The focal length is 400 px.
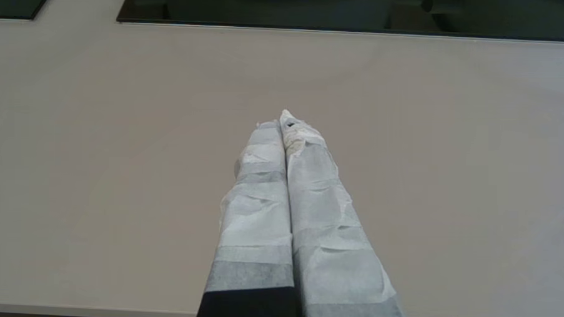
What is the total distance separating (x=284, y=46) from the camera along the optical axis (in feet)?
1.165

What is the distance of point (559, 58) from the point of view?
1.197 ft

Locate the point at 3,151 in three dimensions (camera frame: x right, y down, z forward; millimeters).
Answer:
(-200, -5, 272)

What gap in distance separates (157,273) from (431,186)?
0.612 feet

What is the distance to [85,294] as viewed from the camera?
8.66 inches

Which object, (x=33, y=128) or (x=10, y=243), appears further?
(x=33, y=128)

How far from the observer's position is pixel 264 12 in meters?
0.380

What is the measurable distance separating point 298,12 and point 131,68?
0.540 ft

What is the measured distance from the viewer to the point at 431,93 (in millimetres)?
331

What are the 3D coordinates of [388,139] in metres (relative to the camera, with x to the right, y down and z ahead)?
(0.077, -0.014, 0.300)

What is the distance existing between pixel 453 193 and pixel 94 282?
0.233 meters

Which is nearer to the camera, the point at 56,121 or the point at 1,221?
the point at 1,221

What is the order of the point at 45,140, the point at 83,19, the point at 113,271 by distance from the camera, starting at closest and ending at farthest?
1. the point at 113,271
2. the point at 45,140
3. the point at 83,19

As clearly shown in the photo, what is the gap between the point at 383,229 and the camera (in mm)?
258

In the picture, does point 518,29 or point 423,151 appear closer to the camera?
point 423,151

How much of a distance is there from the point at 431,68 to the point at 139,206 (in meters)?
0.261

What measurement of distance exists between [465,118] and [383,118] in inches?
2.48

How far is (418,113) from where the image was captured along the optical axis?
1.041 ft

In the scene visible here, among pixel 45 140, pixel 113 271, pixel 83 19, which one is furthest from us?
pixel 83 19

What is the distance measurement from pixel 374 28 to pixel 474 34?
0.300 feet

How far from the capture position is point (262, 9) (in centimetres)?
38.3

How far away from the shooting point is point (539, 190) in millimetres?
283

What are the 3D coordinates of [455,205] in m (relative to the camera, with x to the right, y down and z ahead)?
(0.112, 0.031, 0.271)
